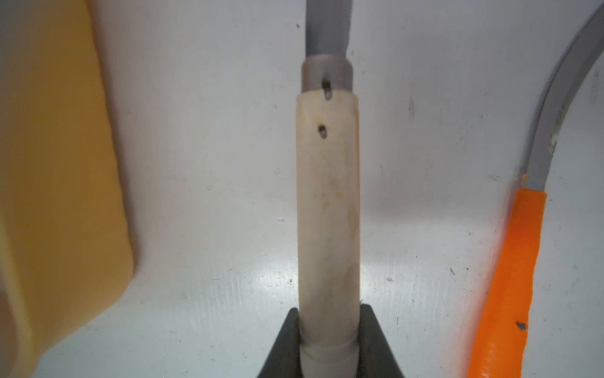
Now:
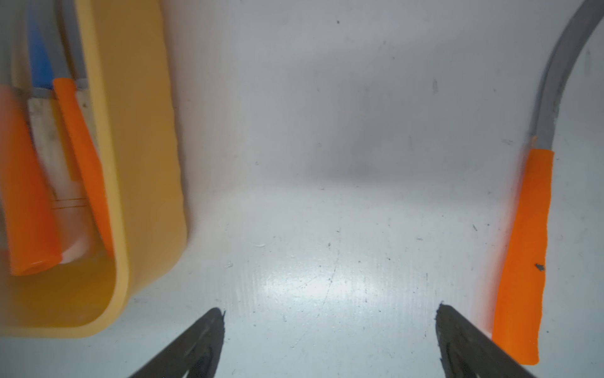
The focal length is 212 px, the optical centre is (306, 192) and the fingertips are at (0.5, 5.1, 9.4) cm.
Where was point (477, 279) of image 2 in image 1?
[452, 325]
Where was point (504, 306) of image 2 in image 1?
[479, 363]
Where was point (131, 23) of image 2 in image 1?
out of view
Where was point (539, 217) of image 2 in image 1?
[524, 268]
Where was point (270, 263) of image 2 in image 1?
[226, 297]
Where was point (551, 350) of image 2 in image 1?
out of view
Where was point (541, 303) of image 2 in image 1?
[520, 363]
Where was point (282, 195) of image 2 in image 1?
[238, 225]
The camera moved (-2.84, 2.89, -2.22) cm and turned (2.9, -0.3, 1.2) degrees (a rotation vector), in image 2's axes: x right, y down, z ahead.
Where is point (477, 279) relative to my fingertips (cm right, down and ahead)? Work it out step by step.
Same point in image 1: (452, 325)
Lens distortion: small
Corrected for the turn = (452, 325) rotated by (-2.9, 0.3, -1.2) degrees = (462, 338)
Parallax in y = 338 − 279 = 59 px
Pixels from centre = 338 − 192 = 146 px
Depth = (focal length × move down − pixels from centre × move ahead) ÷ parallax = (212 × 2.89 − 146 × (-2.22)) ÷ 59 = (612.68 − (-324.12)) ÷ 59 = 936.8 ÷ 59 = 15.9 cm
Right of the camera ≈ 12.8 cm
Down from the camera ≈ 6.1 cm
From the fingertips = (right, down, depth) − fingertips = (12.8, 6.1, 15.9) − (0.5, 5.1, 9.4) = (12.3, 1.0, 6.5) cm
Between the fingers? no
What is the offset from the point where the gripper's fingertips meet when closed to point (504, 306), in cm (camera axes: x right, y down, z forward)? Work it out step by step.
Same point in image 1: (479, 363)
Lens distortion: small
Corrected for the turn = (479, 363) rotated by (-2.9, 0.3, -1.2) degrees = (492, 378)
Parallax in y = 378 − 306 = 72 px
Pixels from centre = 378 − 192 = 186 px
Depth = (focal length × move down − pixels from centre × move ahead) ÷ parallax = (212 × 2.89 − 186 × (-2.22)) ÷ 72 = (612.68 − (-412.92)) ÷ 72 = 1025.6 ÷ 72 = 14.2 cm
Right of the camera ≈ 13.3 cm
Down from the camera ≈ 7.1 cm
From the fingertips = (right, down, depth) − fingertips = (13.3, 7.1, 14.2) − (0.5, 5.1, 9.4) = (12.8, 2.0, 4.8) cm
Between the fingers? no
